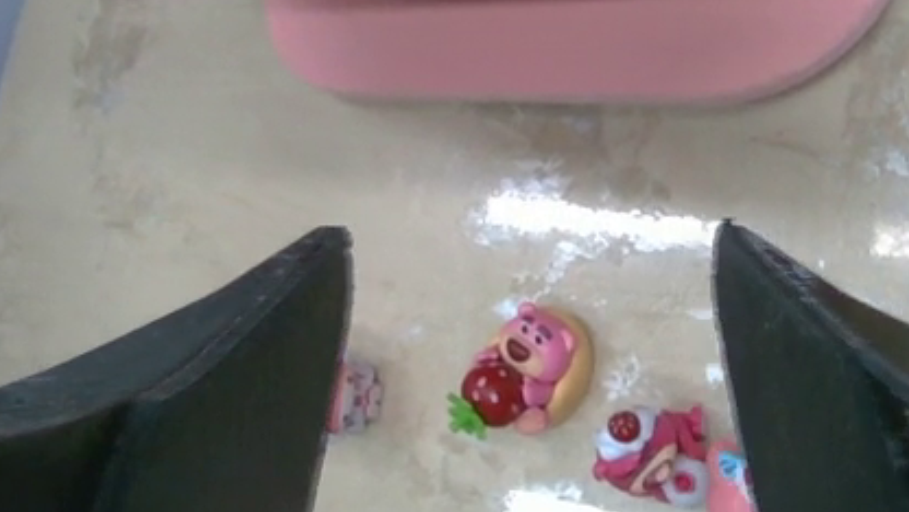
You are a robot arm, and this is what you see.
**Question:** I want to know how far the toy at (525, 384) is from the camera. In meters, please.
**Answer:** 0.402 m.

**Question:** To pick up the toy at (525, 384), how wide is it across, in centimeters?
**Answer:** 5.1 cm.

